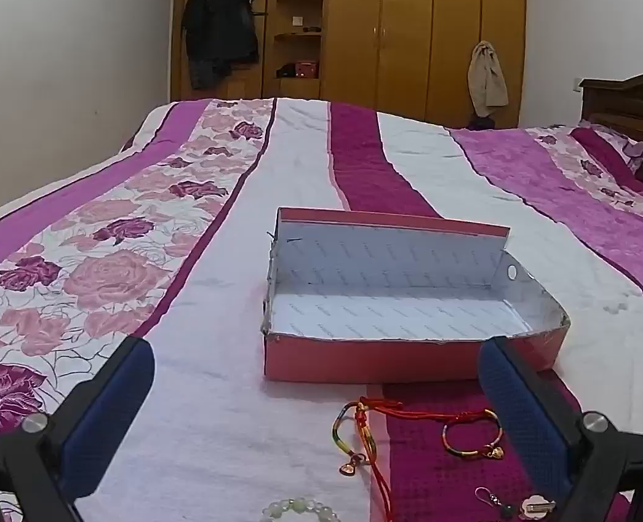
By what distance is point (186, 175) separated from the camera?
30.22 inches

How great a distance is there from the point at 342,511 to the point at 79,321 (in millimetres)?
286

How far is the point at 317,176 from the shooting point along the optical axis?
836 millimetres

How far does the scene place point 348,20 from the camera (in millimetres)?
2297

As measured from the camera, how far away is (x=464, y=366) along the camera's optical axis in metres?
0.28

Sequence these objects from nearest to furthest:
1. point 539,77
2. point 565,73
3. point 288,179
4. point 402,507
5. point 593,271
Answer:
point 402,507 < point 593,271 < point 288,179 < point 565,73 < point 539,77

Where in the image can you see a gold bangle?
[472,435]

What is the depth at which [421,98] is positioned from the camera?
253.8cm

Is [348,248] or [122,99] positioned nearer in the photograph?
[348,248]

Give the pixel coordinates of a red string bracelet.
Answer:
(367, 435)

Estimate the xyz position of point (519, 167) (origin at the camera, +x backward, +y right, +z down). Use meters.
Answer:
(-1.113, 0.663, -0.302)

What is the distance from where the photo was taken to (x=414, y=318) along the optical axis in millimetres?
374

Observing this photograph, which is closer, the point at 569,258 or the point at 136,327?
the point at 136,327

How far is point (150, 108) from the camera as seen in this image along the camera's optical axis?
2705mm

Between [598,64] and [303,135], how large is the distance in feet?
6.12

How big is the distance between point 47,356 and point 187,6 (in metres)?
3.41

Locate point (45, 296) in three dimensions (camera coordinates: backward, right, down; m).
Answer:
(-0.331, -0.299, 0.044)

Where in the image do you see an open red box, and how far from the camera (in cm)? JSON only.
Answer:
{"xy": [410, 312], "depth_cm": 38.4}

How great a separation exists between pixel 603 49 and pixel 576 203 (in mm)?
1512

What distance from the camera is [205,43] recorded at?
269.6 centimetres
